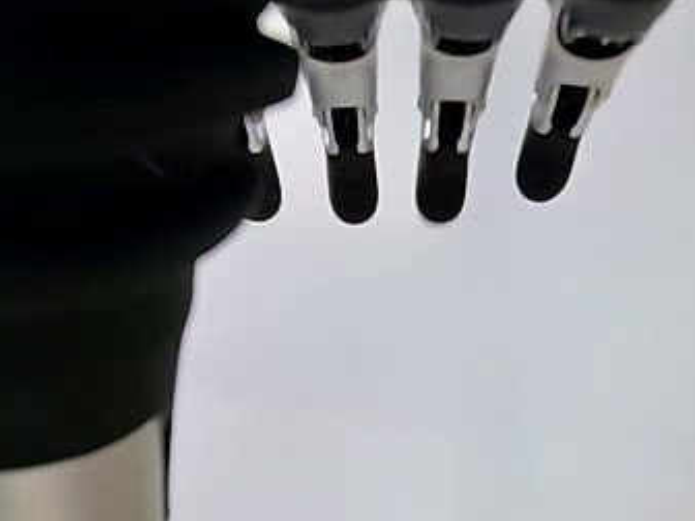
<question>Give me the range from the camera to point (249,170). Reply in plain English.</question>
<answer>I'd say 6.6 cm.</answer>
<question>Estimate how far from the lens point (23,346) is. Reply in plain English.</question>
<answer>5.5 cm from the camera.</answer>
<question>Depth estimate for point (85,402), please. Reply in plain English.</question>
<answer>It's about 6.1 cm away.</answer>
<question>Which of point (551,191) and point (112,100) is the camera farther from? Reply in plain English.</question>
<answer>That would be point (551,191).</answer>
